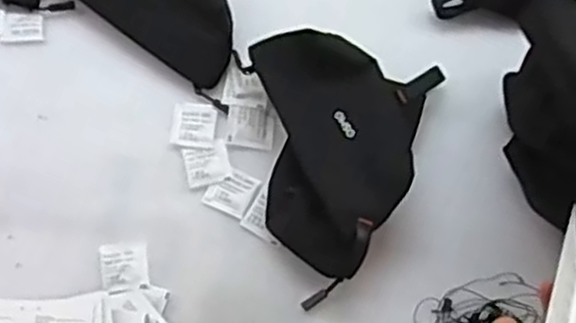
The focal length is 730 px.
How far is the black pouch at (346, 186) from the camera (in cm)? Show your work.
Edges: (307, 28), (307, 311)
Physical size ~ 24.2 cm
Size in pixels = 311 - 28 = 283 px
Distance = focal length * physical size / size in pixels = 730 * 24.2 / 283 = 62.4 cm
